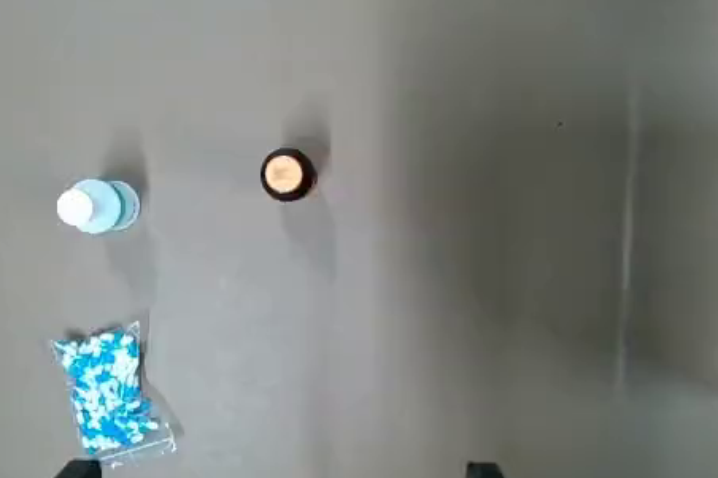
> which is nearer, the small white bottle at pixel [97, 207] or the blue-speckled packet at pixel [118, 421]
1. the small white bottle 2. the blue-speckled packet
1.
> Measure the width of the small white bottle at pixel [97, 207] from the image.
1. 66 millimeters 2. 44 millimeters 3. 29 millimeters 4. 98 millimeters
2.
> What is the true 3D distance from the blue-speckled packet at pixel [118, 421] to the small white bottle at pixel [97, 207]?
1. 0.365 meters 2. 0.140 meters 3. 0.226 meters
3.
